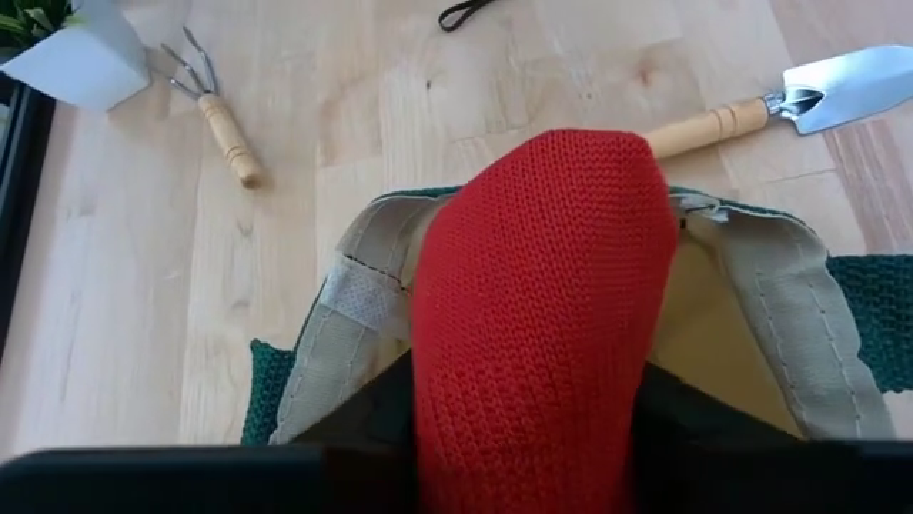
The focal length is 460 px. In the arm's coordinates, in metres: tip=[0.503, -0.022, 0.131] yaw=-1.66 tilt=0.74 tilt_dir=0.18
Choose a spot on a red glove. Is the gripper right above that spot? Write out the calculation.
Red glove: at (535, 301)
Spot straight below the gripper: (502, 342)
Offset right in the picture ~ 0.011 m
Offset up in the picture ~ -0.003 m
Picture right, in the arm's axes = (cos(yaw), sin(yaw)) = (cos(-1.66), sin(-1.66)) = (-0.089, -0.996)
Picture up, in the arm's axes = (-sin(yaw), cos(yaw)) = (0.996, -0.089)
Move = offset right * picture right + offset up * picture up = 0.011 * (-0.089, -0.996) + (-0.003) * (0.996, -0.089) = (-0.004, -0.011) m
Goal = tip + move = (0.503, -0.022) + (-0.004, -0.011) = (0.499, -0.033) m
Distance to move = sqrt((-0.004)**2 + (-0.011)**2) = 0.012 m
Lined up (within 0.02 m)? 0.012 < 0.02, so yes
